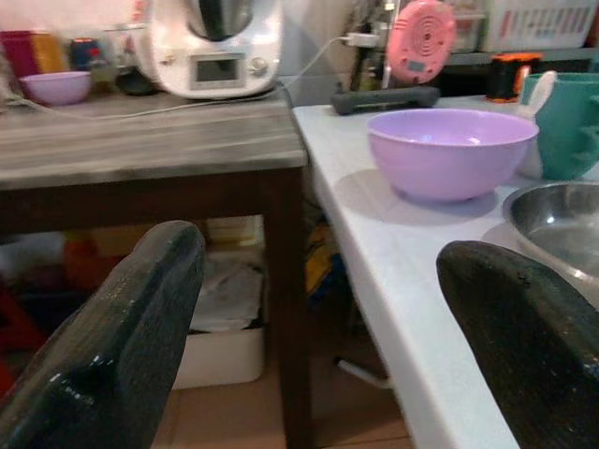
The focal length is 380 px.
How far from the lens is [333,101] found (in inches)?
27.00

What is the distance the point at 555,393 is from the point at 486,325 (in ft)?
0.068

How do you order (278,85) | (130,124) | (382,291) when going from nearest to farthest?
(382,291), (130,124), (278,85)

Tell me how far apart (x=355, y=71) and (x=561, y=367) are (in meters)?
1.016

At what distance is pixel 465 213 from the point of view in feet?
1.029

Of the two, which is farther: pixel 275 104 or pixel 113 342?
pixel 275 104

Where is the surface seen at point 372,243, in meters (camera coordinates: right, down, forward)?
(0.052, 0.014, 0.283)

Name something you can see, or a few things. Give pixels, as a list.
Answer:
- bowl [449,151]

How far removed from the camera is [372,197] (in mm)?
355

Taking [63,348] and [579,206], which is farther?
[579,206]

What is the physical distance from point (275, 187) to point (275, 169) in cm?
2.6

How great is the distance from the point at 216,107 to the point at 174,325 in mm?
747

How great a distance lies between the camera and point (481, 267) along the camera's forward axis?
0.086 meters

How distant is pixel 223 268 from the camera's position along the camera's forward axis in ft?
3.344

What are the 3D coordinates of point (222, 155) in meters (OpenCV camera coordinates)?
(-0.102, -0.088, 0.484)

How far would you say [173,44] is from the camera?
801mm

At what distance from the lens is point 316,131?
0.590 m

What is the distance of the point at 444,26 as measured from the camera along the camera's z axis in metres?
0.710
